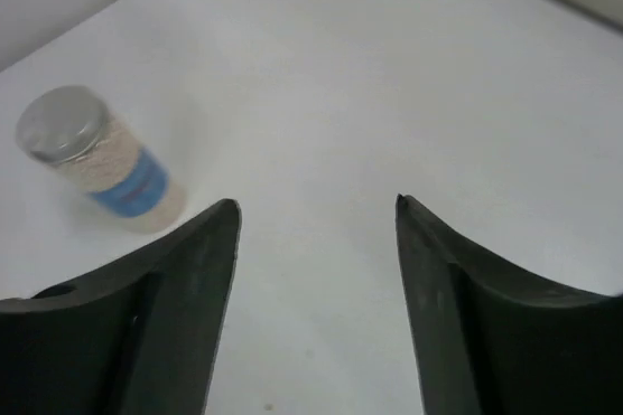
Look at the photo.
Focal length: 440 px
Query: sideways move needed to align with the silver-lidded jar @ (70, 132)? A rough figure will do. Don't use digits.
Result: Left: seventeen centimetres.
